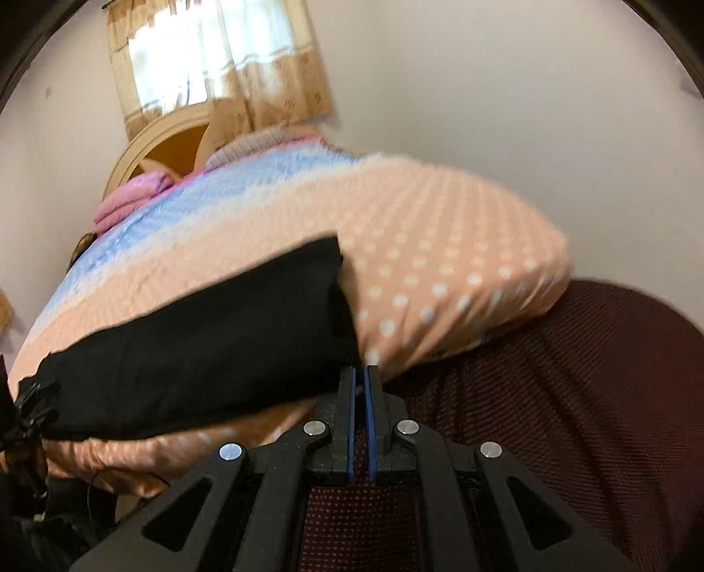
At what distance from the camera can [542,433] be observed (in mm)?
132

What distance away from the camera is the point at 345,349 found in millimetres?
143

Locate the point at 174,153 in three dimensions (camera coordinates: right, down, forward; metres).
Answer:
(-1.268, -1.052, 1.375)

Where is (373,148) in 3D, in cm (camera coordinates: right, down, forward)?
(15.3, -119.5, 186.0)

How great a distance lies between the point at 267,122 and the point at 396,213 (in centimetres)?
176.7

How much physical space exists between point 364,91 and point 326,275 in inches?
80.32

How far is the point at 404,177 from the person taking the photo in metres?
0.347

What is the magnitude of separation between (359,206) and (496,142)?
1054 mm

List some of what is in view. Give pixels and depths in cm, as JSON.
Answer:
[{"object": "dark red ribbed cloth", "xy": [550, 418], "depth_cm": 13.8}]

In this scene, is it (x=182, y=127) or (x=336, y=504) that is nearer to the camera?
(x=336, y=504)

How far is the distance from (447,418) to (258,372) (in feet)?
0.397

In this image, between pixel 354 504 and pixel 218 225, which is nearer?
pixel 354 504

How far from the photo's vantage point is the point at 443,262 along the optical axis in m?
0.183

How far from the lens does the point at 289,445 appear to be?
2.67 inches

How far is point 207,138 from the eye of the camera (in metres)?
1.398

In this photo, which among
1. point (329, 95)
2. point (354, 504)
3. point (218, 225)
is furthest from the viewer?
point (329, 95)

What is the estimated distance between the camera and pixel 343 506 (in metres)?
0.128

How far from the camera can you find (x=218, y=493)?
4.7cm
